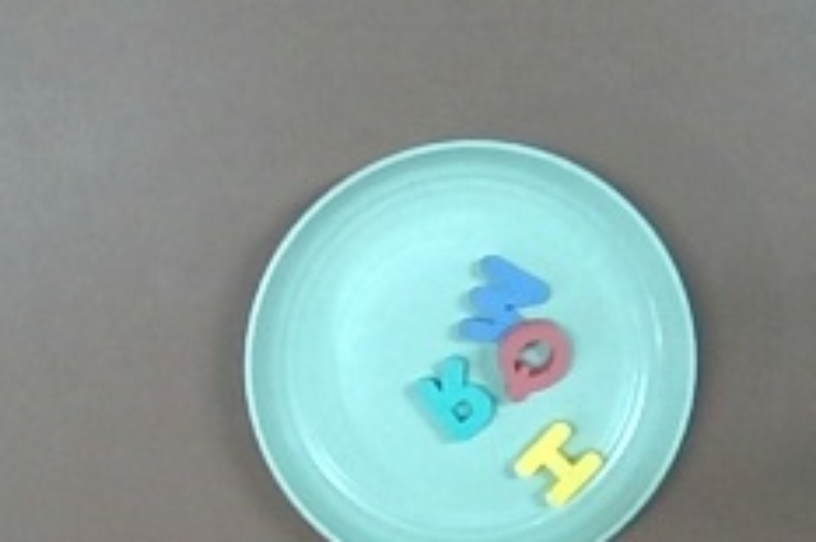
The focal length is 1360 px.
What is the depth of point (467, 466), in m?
0.63
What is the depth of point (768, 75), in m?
0.60
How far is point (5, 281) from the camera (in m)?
0.62
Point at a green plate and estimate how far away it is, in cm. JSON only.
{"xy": [376, 333], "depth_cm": 61.8}
